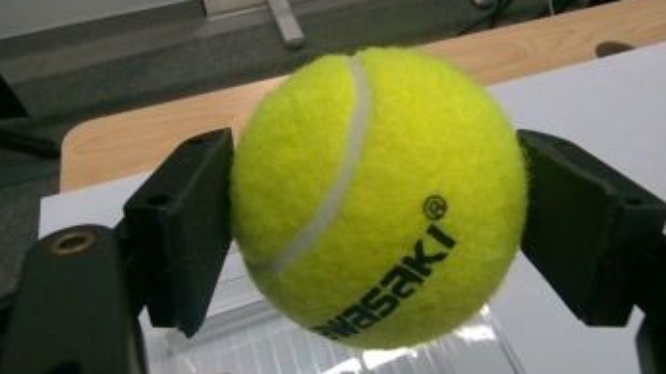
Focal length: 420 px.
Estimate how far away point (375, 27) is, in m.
1.545
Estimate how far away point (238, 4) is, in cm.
162.8
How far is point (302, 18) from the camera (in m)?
1.563
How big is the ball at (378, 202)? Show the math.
True size ≈ 6.7 cm
Edges: (378, 49), (378, 347)
Size in pixels = 347 - 49 = 298 px
